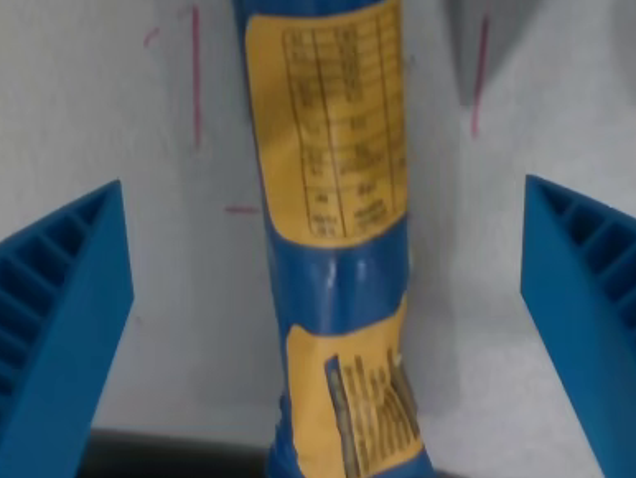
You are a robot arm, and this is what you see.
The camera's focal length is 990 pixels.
Looking at the surface at <600, 116> and the surface at <480, 435>, the one further back is the surface at <480, 435>.
Between the surface at <480, 435> and the surface at <514, 271>, the distance is 51 millimeters.
Looking through the camera, the surface at <554, 35> is about 223 millimeters away.
From the camera's viewpoint, the closer of the surface at <389, 27> and the surface at <458, 224> is the surface at <389, 27>.
From where the picture was taken, the surface at <313, 111> is about 193 millimeters away.
Looking through the camera, the surface at <514, 271> is about 250 millimeters away.
